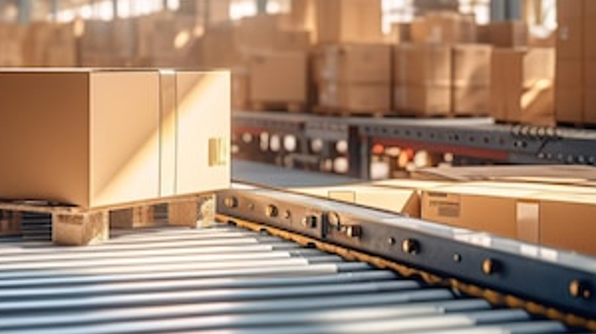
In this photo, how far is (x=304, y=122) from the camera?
341 inches

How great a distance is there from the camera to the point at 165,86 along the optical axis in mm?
3347

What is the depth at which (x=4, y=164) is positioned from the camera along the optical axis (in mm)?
3204

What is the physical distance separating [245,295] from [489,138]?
14.6ft

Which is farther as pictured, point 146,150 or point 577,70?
point 577,70

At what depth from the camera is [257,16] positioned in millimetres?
10312

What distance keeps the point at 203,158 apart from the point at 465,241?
1.18 m

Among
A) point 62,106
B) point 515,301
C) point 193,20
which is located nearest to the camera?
point 515,301

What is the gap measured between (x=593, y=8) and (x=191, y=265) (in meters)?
4.18

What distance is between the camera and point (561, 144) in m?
6.02

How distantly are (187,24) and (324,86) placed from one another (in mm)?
4277

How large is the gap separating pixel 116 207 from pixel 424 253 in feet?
3.25

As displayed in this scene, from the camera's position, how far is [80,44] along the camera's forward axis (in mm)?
14008

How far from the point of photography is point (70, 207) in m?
3.11

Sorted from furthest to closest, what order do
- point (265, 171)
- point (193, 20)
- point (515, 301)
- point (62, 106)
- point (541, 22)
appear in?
point (541, 22), point (193, 20), point (265, 171), point (62, 106), point (515, 301)

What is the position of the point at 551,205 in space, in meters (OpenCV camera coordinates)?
(0.87, 0.13, 3.82)

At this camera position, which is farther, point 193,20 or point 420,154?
point 193,20

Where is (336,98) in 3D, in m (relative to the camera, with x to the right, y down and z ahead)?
(0.30, -0.54, 8.54)

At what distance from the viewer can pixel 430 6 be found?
13046 millimetres

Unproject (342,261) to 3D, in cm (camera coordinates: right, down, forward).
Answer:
(12, 25, 295)

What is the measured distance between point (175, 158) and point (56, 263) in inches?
25.4

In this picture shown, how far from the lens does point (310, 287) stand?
101 inches

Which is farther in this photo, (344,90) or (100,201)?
(344,90)
